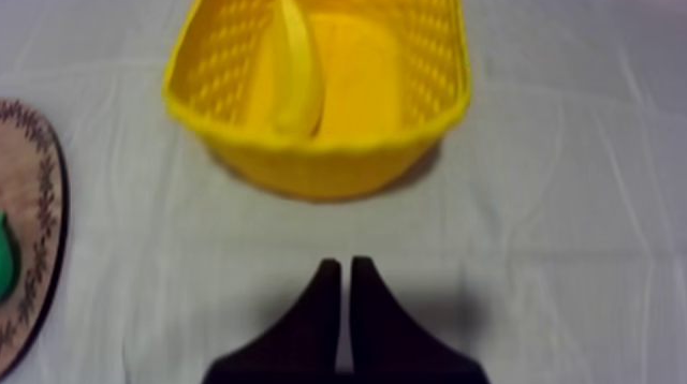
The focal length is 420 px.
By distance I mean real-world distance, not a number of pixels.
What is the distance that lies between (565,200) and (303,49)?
24.0 cm

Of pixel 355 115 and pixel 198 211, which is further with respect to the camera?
pixel 355 115

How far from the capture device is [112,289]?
0.256 metres

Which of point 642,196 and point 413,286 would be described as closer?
point 413,286

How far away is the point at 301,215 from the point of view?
284 millimetres

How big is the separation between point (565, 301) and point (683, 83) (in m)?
0.343

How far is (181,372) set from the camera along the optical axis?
0.779 ft

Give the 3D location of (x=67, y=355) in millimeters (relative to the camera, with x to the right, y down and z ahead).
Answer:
(-199, 115, 234)

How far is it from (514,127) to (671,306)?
0.698ft

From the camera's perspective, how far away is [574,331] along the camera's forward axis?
0.845 feet

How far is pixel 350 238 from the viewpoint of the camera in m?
0.279

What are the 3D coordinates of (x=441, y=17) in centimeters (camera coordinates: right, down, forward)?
(7.0, -12.7, 27.8)

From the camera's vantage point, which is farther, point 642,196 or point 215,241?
point 642,196

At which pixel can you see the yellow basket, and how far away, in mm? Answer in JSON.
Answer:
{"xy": [332, 165], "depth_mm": 215}

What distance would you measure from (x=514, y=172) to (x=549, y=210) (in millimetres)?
41

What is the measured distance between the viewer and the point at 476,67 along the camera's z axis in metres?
0.345

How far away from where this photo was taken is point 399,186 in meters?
0.296

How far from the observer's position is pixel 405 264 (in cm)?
27.4
